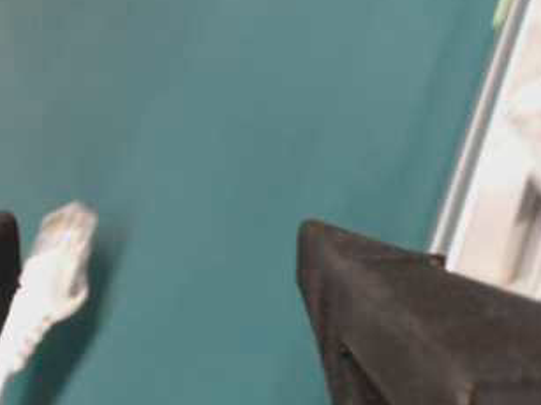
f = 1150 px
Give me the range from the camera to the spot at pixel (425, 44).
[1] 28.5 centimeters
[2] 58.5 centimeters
1
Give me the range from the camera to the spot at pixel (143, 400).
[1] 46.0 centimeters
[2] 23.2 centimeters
2
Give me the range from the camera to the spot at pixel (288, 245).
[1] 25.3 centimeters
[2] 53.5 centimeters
1
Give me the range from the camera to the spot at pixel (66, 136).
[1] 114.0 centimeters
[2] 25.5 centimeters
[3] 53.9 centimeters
2
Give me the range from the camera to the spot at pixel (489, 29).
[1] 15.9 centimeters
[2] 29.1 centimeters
2
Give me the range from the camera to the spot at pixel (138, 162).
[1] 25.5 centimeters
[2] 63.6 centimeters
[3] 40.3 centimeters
1
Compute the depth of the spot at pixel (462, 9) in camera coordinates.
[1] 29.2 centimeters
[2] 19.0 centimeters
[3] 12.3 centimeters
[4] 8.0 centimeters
1
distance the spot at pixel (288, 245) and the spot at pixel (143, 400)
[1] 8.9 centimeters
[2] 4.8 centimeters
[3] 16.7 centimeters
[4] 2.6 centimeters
2
